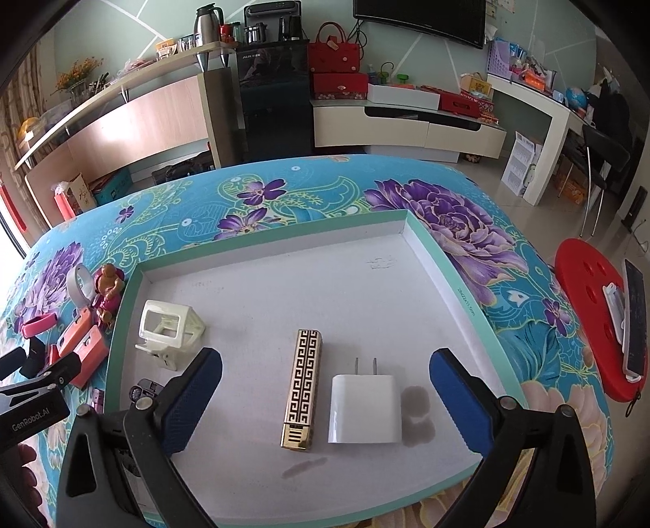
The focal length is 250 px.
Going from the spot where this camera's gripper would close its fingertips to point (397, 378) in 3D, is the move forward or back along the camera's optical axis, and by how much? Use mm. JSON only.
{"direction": "forward", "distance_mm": 33}

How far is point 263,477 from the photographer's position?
0.394 feet

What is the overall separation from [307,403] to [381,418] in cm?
4.4

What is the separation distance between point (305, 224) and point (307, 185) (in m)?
0.12

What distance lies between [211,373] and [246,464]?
0.291ft

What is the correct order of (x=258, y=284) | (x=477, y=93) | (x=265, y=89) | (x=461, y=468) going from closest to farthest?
(x=461, y=468) → (x=258, y=284) → (x=265, y=89) → (x=477, y=93)

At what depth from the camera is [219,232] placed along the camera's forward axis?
0.27m

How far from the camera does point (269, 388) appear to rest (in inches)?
6.34

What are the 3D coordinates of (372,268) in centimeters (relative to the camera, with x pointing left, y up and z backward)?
(-4.5, 1.0, -22.9)

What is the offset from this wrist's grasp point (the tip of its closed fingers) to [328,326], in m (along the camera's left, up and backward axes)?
(-0.002, 0.000, -0.063)

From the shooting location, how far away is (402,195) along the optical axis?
0.993 ft

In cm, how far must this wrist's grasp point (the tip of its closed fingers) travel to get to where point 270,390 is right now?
6.5

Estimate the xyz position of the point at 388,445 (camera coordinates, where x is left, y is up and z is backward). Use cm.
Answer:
(-4.2, -10.8, -13.2)

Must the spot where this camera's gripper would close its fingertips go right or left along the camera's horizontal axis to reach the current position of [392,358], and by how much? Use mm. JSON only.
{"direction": "right", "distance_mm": 49}

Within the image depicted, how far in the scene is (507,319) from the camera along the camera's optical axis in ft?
0.60

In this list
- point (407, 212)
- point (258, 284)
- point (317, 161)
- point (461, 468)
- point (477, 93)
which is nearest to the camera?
point (461, 468)

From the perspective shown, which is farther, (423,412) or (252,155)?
(252,155)

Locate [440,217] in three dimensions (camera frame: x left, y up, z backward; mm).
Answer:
(-144, 76, -276)

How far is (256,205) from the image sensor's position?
0.979 ft

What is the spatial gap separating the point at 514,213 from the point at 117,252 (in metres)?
1.64

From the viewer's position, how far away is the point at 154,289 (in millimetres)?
220

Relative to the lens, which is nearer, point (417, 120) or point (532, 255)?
point (532, 255)

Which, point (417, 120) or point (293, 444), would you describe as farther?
point (417, 120)

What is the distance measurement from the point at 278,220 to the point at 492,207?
0.31 metres

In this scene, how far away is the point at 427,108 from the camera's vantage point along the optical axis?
1.09 m

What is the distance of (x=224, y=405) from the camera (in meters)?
0.15

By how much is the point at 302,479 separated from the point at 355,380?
7.6 centimetres
